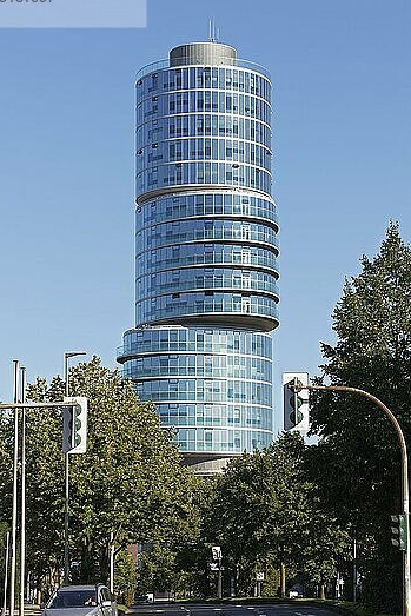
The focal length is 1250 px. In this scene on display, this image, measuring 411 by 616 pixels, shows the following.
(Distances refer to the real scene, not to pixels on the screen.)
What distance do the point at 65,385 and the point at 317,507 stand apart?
513 inches

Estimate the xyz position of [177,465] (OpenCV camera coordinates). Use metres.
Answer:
(-1.53, 8.57, 67.91)

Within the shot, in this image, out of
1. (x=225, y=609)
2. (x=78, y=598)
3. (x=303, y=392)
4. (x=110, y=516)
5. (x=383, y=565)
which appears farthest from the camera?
(x=225, y=609)

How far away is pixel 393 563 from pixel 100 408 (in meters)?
18.3

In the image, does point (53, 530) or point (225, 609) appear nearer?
point (53, 530)

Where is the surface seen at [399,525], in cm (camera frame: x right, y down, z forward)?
(477, 534, 3070)

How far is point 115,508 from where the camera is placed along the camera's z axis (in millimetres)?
55660

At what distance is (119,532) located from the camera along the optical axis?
6002cm

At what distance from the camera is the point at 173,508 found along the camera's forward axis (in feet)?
201

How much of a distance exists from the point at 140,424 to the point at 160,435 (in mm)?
4971

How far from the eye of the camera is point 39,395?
5904cm

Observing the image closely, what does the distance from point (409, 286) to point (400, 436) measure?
1912cm

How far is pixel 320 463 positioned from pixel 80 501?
46.8 feet

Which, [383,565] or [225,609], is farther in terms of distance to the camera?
[225,609]

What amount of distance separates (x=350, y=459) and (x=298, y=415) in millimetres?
17850

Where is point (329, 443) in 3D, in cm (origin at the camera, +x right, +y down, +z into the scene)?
(456, 499, 4612)

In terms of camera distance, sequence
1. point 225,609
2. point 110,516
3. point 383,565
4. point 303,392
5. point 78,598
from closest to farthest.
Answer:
point 303,392 → point 78,598 → point 383,565 → point 110,516 → point 225,609

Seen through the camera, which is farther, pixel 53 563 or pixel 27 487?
pixel 53 563

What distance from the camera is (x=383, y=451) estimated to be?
43747 millimetres

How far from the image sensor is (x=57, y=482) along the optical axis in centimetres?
5536

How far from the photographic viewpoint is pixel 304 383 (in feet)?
91.6

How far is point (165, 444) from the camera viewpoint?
69.3m

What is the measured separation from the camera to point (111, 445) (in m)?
56.3
